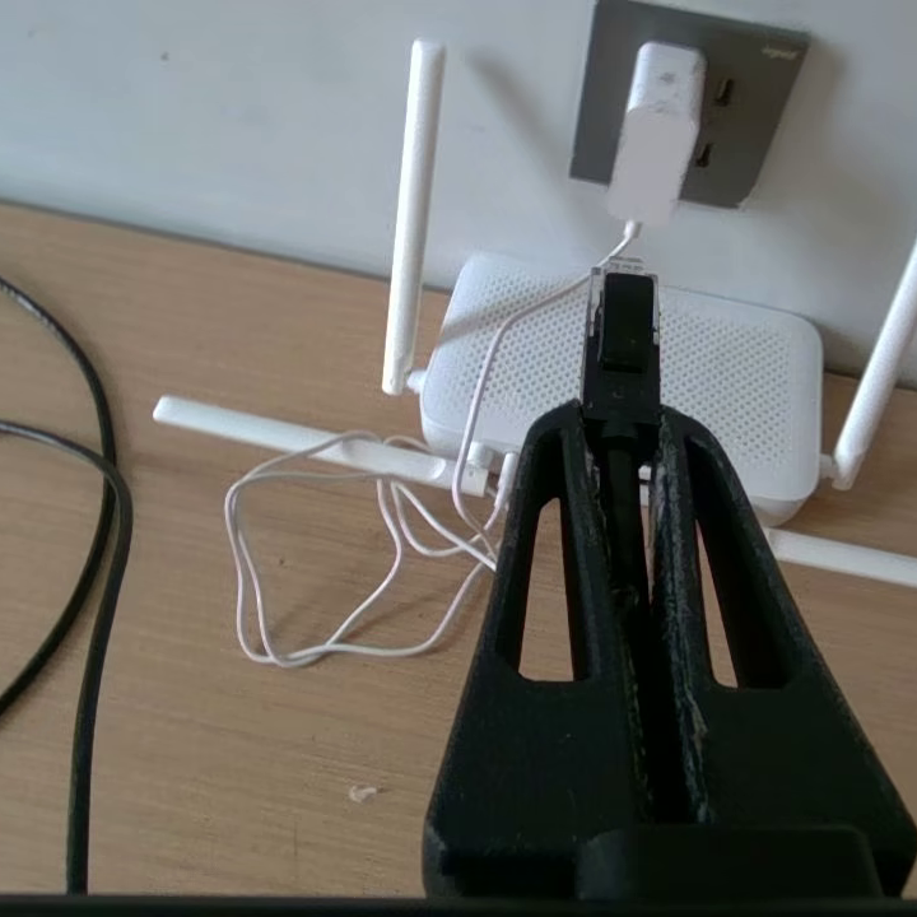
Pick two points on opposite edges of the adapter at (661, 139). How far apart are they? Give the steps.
Physical span ~ 2.8 cm
Edges: (621, 131), (694, 147)
Span in pixels = sqrt((694 - 621)**2 + (147 - 131)**2) = 75 px
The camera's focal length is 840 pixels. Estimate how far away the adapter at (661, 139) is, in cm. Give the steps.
Depth = focal length * physical span / span in pixels = 840 * 2.8 / 75 = 31.4 cm
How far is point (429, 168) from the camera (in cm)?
35.5
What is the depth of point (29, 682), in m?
0.347
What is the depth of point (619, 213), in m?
0.351
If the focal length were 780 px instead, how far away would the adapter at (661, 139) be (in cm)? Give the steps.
Depth = focal length * physical span / span in pixels = 780 * 2.8 / 75 = 29.1 cm
